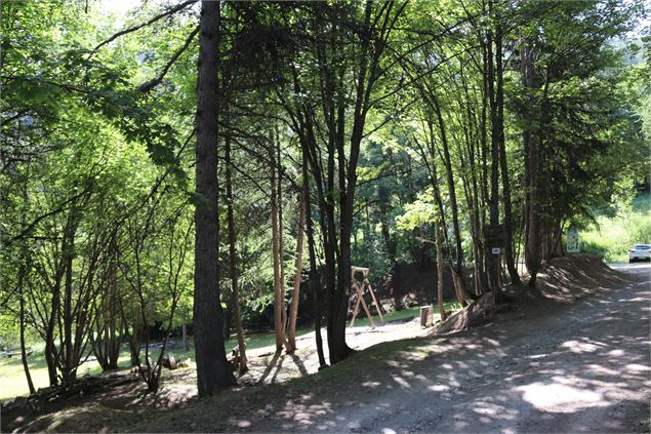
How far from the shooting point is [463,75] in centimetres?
1450

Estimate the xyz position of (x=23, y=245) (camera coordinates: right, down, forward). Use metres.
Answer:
(-5.88, 0.56, 10.26)

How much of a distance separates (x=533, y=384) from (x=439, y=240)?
12.7 metres

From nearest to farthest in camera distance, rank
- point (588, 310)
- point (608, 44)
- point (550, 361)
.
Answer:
point (550, 361) < point (588, 310) < point (608, 44)

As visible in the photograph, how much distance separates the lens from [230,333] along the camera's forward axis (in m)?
38.1

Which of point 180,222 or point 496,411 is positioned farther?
point 180,222

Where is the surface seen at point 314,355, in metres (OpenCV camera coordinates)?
(-0.32, 3.89, 14.81)

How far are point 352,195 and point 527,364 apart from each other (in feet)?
15.1

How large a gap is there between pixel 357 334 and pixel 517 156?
9335 millimetres

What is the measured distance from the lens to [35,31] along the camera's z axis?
33.2 feet

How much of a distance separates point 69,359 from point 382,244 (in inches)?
1071

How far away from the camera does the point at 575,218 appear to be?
78.4 ft

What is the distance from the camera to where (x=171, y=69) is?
37.0 ft

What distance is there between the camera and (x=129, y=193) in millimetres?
12734

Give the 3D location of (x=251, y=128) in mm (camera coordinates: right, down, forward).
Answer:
(-1571, -1876, 11227)

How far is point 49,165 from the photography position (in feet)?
39.9

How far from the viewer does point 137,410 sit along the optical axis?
372 inches

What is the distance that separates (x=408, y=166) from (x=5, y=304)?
27.4 meters

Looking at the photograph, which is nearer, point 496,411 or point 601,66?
point 496,411

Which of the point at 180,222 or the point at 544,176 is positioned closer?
the point at 180,222

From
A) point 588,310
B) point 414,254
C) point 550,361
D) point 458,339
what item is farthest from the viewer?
point 414,254

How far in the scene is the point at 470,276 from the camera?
35.2m

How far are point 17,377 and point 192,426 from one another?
24167 mm
